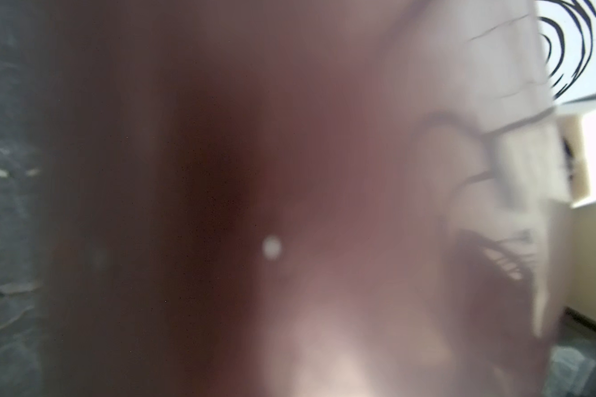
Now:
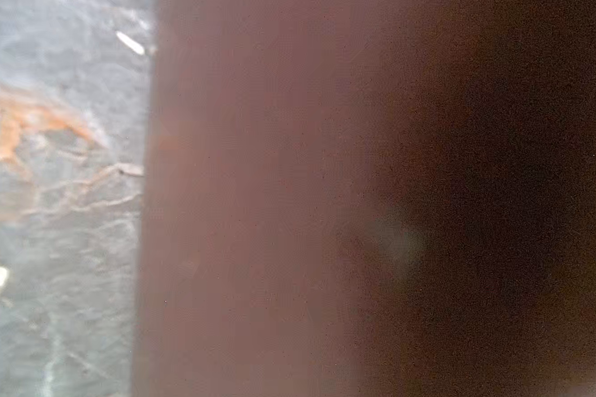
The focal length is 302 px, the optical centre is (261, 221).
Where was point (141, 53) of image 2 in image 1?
[4, 176]
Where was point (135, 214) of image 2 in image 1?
[26, 333]
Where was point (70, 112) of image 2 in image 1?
out of view
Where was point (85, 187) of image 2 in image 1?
out of view
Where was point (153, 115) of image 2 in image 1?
[29, 229]
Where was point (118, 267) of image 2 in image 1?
out of view
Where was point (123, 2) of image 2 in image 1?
out of view
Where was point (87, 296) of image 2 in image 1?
out of view
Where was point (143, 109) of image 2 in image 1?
[16, 226]
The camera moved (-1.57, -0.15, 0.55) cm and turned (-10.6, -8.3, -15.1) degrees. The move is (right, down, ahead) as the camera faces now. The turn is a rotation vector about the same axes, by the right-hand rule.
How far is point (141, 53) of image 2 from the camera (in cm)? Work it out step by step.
Same point in image 1: (4, 176)
Lens distortion: small, but non-square pixels can throw off triangulation
Estimated depth ≈ 6.7 cm
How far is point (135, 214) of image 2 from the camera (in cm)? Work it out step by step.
Same point in image 1: (26, 333)
Lens distortion: small, but non-square pixels can throw off triangulation
Estimated depth ≈ 7.3 cm
